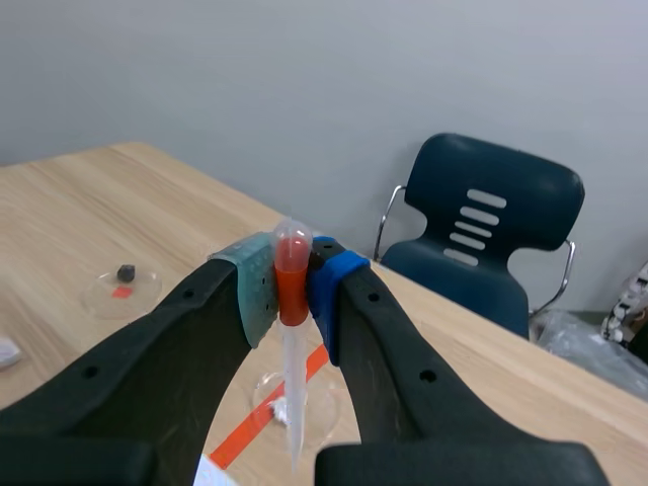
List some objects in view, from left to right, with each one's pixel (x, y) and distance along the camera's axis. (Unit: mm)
clear petri dish: [108, 297], 494 mm
white object: [278, 406], 395 mm
clear petri dish: [322, 404], 419 mm
dark blue chair: [481, 201], 1105 mm
clear plastic bag: [561, 333], 1496 mm

